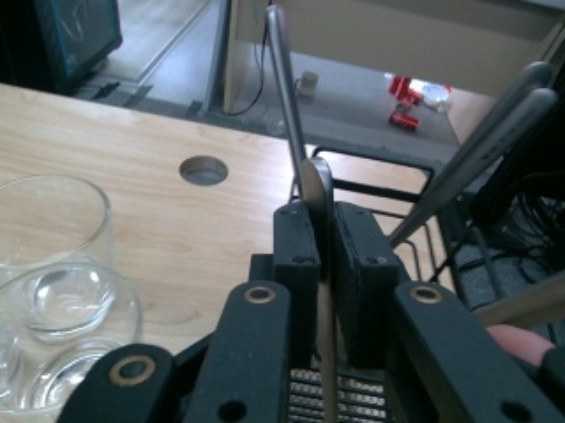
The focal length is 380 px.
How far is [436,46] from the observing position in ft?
4.696

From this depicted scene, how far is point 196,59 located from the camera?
207.6 cm

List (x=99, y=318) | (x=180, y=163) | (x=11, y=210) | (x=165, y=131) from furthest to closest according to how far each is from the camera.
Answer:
(x=165, y=131)
(x=180, y=163)
(x=99, y=318)
(x=11, y=210)

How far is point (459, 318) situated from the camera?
64mm

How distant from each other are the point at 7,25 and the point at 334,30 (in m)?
1.082

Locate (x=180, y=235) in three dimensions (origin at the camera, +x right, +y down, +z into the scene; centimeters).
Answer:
(-8.7, 2.0, 33.0)

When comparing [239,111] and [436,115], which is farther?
[436,115]

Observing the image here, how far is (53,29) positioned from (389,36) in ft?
4.001

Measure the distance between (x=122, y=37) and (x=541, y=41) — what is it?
183.3cm

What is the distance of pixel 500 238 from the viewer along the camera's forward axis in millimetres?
1371

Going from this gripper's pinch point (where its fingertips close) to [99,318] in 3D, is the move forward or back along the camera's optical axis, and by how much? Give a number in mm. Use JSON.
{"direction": "forward", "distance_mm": 143}

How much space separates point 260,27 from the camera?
1450 millimetres

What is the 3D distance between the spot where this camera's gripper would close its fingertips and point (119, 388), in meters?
0.070

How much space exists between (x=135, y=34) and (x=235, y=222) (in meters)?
2.224

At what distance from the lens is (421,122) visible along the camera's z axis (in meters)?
1.986

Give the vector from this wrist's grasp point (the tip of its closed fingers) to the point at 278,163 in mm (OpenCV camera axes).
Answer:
(-15, -62, 315)

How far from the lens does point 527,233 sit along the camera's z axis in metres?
1.395

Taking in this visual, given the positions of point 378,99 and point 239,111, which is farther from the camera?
point 378,99

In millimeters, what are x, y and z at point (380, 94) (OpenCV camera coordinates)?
(552, -660, 2144)

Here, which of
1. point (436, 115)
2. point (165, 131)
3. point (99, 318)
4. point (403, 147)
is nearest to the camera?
point (99, 318)

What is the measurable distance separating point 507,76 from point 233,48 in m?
1.087

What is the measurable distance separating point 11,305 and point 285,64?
0.187 m

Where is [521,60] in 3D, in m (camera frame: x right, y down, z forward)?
(0.911, -0.574, 1.434)

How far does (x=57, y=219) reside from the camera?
240 millimetres

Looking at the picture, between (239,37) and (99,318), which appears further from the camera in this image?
(239,37)

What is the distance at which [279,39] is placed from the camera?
18.8 centimetres

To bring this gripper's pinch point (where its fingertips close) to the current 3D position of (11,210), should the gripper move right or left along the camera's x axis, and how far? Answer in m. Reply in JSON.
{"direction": "left", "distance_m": 0.171}
